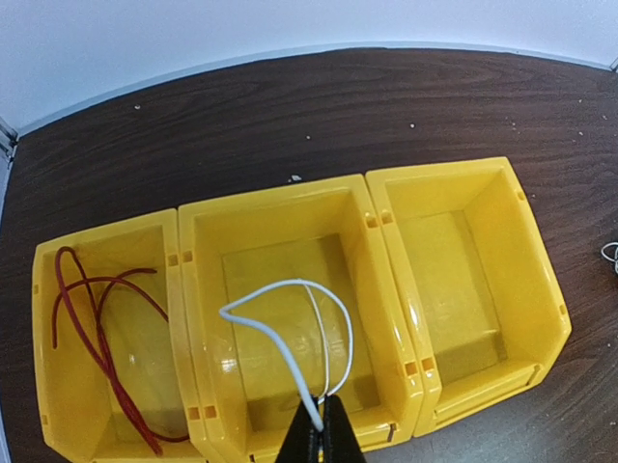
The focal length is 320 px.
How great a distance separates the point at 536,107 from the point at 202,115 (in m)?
0.427

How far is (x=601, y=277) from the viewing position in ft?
0.889

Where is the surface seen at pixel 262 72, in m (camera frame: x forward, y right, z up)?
(0.338, -0.064, 0.195)

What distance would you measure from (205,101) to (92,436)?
33.6cm

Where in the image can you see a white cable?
(278, 285)

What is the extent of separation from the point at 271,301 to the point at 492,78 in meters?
0.401

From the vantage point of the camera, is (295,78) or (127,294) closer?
(127,294)

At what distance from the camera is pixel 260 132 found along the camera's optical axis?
307 mm

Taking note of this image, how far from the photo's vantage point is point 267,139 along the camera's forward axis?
304mm

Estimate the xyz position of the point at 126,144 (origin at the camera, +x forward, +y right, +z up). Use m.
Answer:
(0.299, -0.207, 0.105)

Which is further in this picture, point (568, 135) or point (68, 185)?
point (568, 135)

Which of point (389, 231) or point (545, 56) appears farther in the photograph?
point (545, 56)

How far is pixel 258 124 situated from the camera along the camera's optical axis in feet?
1.018

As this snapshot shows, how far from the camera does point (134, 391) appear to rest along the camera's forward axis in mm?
217

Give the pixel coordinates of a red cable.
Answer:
(98, 340)

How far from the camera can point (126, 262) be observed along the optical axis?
0.224 m

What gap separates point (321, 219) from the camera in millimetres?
234

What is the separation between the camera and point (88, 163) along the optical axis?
0.953ft

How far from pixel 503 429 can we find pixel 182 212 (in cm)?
30.7
